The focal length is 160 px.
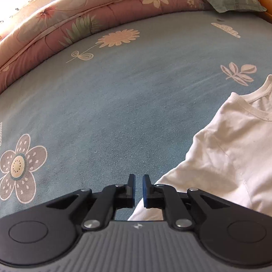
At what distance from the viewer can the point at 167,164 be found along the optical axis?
0.708 feet

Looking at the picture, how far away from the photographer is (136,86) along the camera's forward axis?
304 mm

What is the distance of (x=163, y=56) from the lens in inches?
13.73

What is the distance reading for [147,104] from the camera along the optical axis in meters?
0.275

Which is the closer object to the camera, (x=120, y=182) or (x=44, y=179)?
(x=120, y=182)

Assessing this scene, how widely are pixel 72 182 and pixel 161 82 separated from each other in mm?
250

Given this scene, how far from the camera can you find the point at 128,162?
227 mm

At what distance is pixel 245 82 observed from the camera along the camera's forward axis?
10.51 inches

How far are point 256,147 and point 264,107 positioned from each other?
100 millimetres

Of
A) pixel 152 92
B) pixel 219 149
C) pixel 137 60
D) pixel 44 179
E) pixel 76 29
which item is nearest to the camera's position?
pixel 219 149

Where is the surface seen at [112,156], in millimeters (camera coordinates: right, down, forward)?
(-36, 31, 236)

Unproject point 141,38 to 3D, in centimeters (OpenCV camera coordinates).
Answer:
(1.6, -31.0, 42.3)

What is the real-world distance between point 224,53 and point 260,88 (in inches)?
5.62

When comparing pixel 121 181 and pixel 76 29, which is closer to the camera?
pixel 121 181

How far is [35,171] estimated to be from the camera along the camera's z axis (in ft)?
0.823

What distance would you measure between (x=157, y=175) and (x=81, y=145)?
0.452ft

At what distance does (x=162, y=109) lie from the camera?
0.266m

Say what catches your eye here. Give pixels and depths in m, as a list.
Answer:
- rolled pink flowered quilt (34, 39): 0.436 m
- T-shirt (244, 146): 0.204 m
